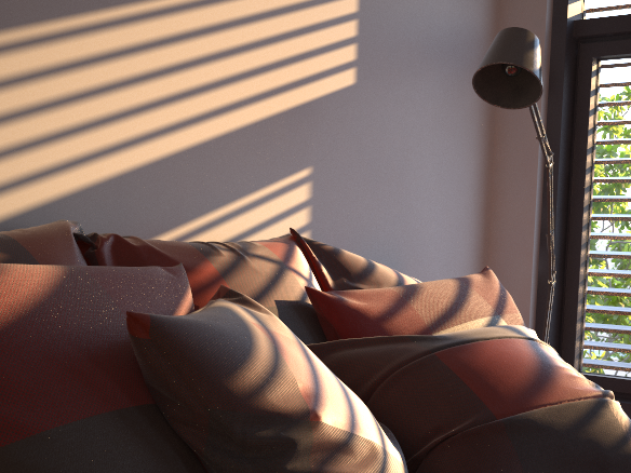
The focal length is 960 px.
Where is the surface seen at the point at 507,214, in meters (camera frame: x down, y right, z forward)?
(-0.08, 0.73, 3.62)

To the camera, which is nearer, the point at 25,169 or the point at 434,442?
the point at 434,442

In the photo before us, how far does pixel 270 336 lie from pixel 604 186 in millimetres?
2240

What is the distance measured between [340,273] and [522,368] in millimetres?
713

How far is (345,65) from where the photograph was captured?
2.95 metres

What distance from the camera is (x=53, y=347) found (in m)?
1.40

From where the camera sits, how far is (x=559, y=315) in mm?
3605

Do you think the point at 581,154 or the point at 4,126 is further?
the point at 581,154

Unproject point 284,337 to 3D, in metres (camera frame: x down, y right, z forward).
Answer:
(0.19, -0.06, 1.75)

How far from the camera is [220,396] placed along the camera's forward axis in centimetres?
144

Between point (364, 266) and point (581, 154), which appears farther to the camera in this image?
point (581, 154)

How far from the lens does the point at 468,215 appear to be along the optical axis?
3.54 m

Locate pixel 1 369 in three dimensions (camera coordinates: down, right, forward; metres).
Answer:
(0.18, -0.43, 1.33)

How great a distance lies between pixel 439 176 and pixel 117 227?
1419 millimetres

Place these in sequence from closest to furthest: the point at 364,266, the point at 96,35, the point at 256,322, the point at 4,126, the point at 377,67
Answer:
the point at 256,322, the point at 4,126, the point at 96,35, the point at 364,266, the point at 377,67

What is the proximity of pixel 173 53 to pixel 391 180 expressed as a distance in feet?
3.20

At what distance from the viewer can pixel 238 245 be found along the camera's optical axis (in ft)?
7.42

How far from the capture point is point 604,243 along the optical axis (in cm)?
355

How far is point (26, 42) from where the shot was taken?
83.1 inches

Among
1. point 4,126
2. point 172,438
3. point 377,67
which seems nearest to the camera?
point 172,438

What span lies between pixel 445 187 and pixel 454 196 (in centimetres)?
7

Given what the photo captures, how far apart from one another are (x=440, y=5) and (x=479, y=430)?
1.97m

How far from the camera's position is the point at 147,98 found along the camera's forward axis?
2.36 metres
